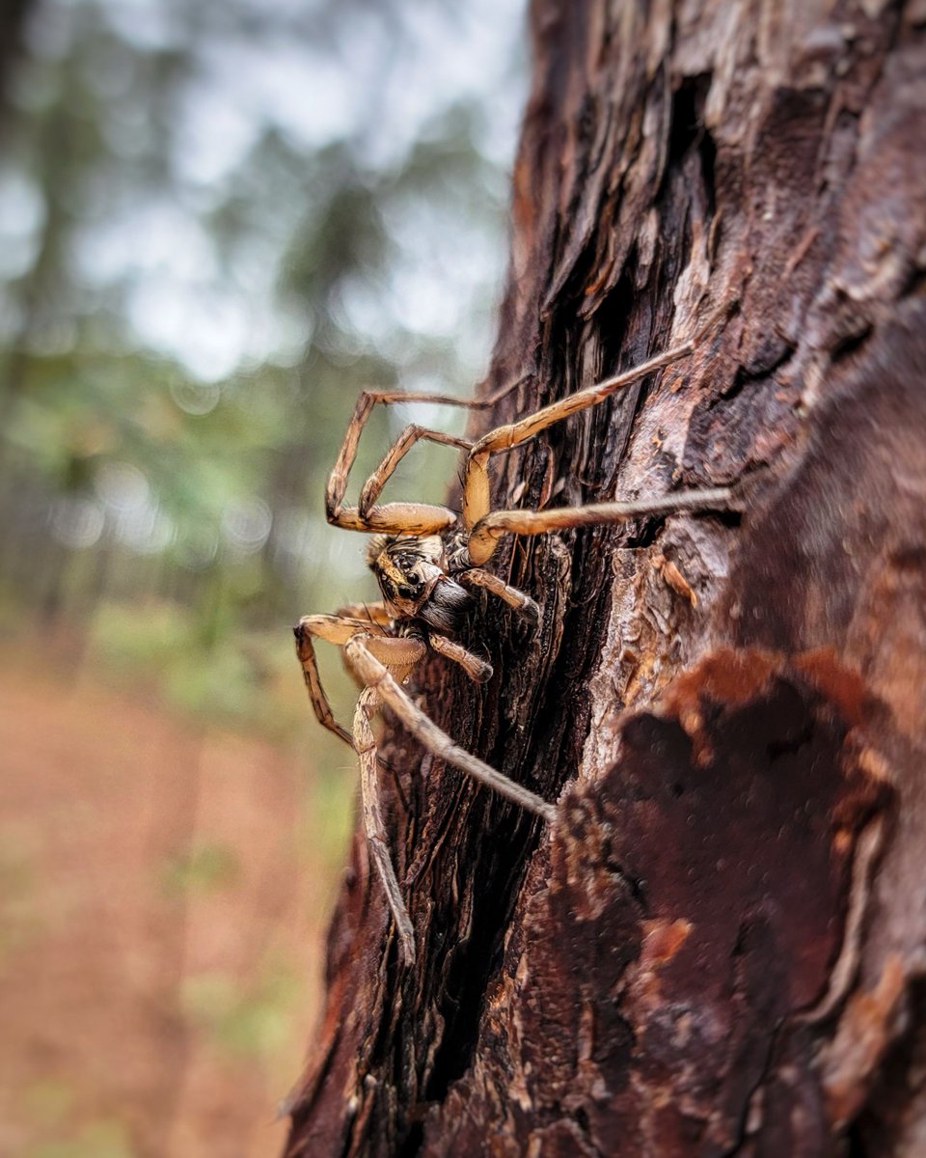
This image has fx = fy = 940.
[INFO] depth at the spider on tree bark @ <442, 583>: 9.3 cm
